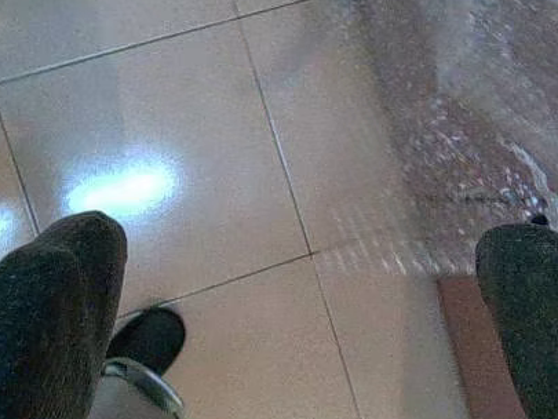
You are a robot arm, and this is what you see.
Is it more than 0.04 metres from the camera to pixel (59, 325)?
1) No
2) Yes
2
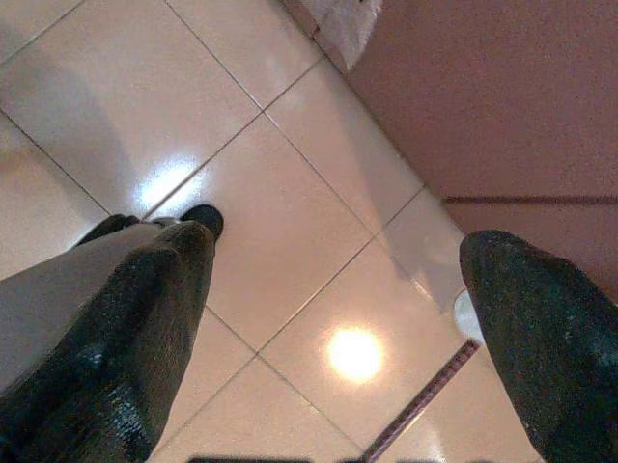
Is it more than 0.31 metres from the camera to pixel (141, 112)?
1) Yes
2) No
1
